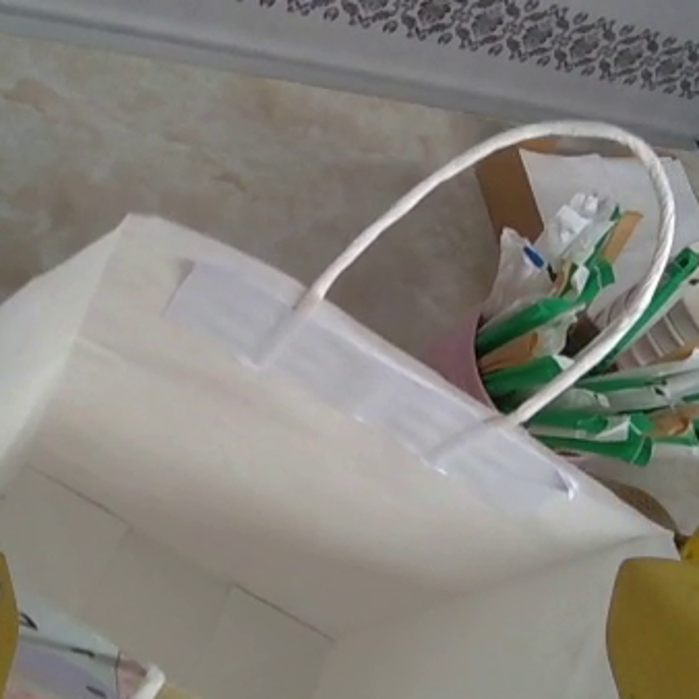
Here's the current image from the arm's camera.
**Question:** The handle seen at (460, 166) would end up on which side, right or left, if the picture were turned through 360°?
A) left
B) right
**Answer:** B)

**Question:** With the picture turned half a revolution, where would the gripper lie relative to the handle, left or right?
A) right
B) left
**Answer:** A)

